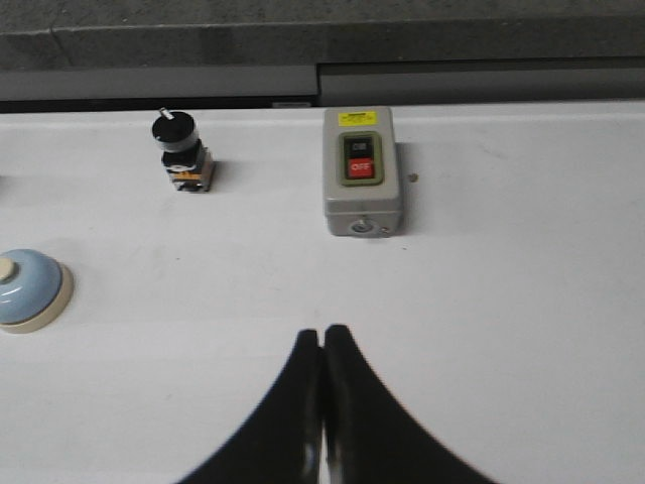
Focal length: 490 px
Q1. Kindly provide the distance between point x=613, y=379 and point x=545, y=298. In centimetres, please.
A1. 6.5 cm

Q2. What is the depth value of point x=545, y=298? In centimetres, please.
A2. 36.0 cm

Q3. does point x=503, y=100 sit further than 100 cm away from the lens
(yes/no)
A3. No

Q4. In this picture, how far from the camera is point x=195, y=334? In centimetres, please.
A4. 36.3 cm

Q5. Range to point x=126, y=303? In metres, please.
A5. 0.381 m

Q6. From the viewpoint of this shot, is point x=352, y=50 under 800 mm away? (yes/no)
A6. Yes

